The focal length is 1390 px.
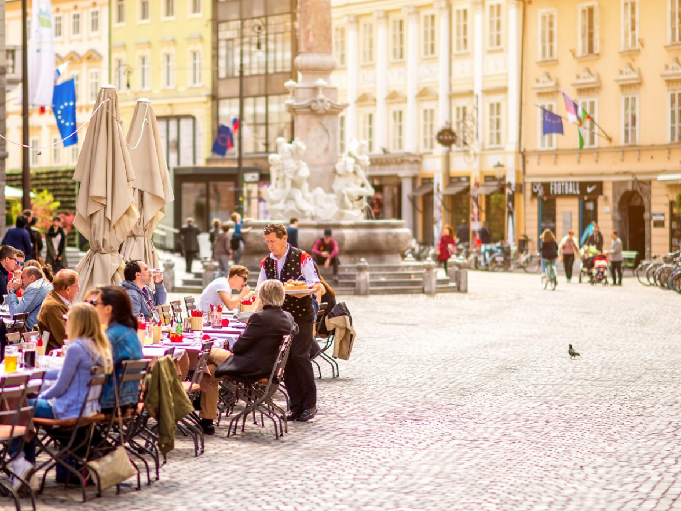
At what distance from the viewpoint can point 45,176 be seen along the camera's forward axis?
62381 millimetres

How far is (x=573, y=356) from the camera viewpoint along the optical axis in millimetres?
18170

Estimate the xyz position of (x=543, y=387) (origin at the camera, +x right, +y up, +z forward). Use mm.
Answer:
(2158, -1408, 14890)

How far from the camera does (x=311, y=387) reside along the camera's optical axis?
12124mm

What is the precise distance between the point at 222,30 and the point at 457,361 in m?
48.3

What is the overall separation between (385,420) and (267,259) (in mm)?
2527

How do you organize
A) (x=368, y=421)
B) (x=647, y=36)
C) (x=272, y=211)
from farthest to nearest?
1. (x=647, y=36)
2. (x=272, y=211)
3. (x=368, y=421)

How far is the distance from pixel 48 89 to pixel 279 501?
26.5 metres

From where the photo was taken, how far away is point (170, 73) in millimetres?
66291

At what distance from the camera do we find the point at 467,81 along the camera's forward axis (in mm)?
55354

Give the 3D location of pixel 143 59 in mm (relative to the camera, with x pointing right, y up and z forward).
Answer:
(-9652, 9600, 67730)

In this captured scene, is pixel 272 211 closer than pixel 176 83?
Yes

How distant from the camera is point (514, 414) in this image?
42.0 ft

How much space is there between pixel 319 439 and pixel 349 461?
1049 mm

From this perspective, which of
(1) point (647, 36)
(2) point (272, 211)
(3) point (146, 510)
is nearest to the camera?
(3) point (146, 510)

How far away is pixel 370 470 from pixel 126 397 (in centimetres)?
187

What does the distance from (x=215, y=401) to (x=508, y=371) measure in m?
6.05

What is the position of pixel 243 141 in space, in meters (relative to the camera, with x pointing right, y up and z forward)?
(-4.19, 4.91, 59.88)

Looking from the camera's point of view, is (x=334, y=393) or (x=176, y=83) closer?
(x=334, y=393)

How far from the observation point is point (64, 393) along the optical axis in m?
8.69

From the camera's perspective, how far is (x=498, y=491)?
9167mm

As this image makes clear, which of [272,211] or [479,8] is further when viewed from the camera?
[479,8]

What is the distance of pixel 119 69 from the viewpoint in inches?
2699
